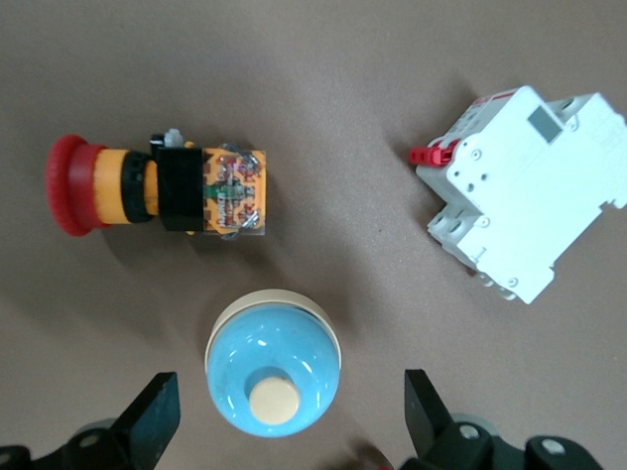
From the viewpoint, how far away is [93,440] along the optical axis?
0.103 meters

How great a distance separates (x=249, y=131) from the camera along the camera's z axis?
0.547 ft

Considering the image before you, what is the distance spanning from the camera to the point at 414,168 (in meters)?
0.176

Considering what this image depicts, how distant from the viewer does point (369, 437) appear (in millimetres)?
204

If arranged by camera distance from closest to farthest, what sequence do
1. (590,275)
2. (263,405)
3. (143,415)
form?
(143,415) → (263,405) → (590,275)

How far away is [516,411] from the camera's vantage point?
20.7cm

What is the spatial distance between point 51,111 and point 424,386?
18.2cm

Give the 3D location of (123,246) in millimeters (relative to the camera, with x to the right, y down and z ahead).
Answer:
(-86, 5, 173)

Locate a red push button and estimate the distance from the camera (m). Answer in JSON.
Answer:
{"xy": [161, 186], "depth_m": 0.138}

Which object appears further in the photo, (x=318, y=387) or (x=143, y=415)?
(x=318, y=387)

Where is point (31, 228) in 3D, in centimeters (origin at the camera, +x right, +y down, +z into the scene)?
(-12.4, -0.3, 16.8)

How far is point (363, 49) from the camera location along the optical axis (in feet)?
0.536

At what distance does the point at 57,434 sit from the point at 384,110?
0.222m

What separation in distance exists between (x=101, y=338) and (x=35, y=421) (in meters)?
0.056

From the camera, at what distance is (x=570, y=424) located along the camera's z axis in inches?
8.34

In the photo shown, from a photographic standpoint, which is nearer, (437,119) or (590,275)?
(437,119)

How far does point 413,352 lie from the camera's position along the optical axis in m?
0.195

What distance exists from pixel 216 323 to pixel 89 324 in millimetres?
60
